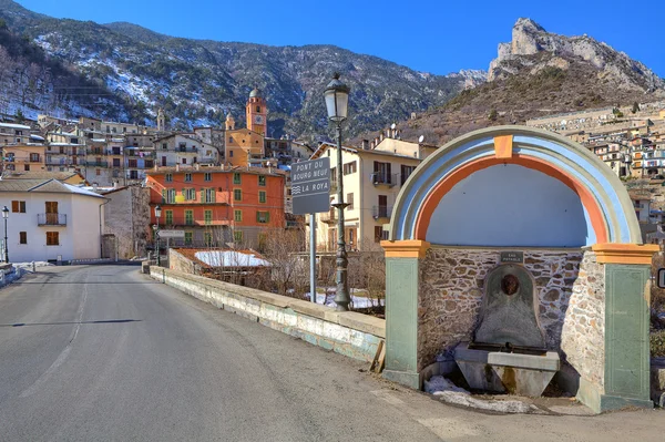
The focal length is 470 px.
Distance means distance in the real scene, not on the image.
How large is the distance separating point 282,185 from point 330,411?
52.5 m

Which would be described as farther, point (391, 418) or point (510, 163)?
point (510, 163)

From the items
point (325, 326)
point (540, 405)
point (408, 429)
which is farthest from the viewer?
point (325, 326)

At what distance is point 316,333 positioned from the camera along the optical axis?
859cm

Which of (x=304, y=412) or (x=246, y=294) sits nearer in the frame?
(x=304, y=412)

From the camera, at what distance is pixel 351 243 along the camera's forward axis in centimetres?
3644

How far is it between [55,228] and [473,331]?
47.1m

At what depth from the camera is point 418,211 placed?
7047 mm

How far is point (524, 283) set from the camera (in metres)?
8.09

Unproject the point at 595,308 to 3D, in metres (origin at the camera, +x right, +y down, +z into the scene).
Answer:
(3.83, 1.27, 6.77)

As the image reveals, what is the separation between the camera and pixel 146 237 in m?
58.0

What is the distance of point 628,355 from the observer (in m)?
5.81

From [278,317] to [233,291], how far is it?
3.43m

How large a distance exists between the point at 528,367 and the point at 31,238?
49052mm

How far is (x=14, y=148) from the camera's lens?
79.6 m

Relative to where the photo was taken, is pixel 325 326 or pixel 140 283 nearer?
pixel 325 326

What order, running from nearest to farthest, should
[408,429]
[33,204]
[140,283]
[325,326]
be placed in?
[408,429] < [325,326] < [140,283] < [33,204]

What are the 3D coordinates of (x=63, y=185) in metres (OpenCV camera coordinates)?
(-26.88, -3.55, 46.56)

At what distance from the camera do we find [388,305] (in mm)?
6934

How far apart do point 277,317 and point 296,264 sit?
284 inches

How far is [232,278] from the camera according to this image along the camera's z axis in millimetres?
18516

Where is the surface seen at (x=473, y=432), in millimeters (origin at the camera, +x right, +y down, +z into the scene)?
(1528, 2289, 5035)

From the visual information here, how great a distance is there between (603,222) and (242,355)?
5934 mm
